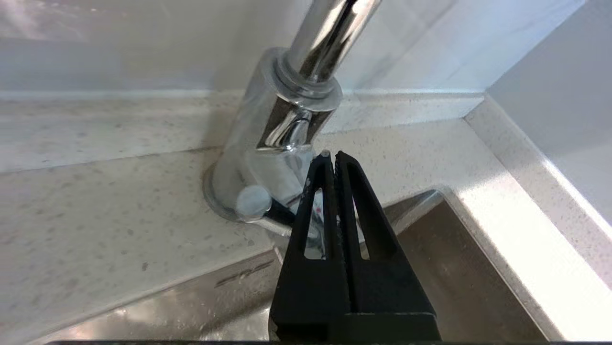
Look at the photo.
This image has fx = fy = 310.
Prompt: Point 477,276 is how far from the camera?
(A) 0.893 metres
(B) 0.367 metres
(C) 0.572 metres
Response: B

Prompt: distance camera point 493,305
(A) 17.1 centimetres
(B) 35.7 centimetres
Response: B

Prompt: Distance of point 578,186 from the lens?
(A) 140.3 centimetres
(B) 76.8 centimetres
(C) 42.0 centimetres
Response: C

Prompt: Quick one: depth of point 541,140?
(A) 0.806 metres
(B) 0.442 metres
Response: B

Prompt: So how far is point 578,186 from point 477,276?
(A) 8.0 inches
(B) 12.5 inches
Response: A

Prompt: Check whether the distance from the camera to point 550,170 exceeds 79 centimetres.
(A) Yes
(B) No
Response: B

